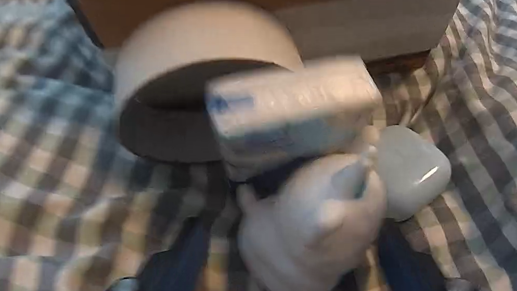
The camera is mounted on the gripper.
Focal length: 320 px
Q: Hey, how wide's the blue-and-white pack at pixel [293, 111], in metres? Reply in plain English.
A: Measured across, the blue-and-white pack at pixel [293, 111] comes to 0.030 m.
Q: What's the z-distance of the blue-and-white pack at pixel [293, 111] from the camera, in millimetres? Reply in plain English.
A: The distance from the camera to the blue-and-white pack at pixel [293, 111] is 93 mm.
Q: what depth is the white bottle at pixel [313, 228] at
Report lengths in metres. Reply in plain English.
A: Looking through the camera, the white bottle at pixel [313, 228] is about 0.091 m away.
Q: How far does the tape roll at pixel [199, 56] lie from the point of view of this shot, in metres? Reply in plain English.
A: The tape roll at pixel [199, 56] is at a depth of 0.096 m.
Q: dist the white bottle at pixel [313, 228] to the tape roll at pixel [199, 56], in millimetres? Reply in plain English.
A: From the white bottle at pixel [313, 228] to the tape roll at pixel [199, 56] it is 63 mm.
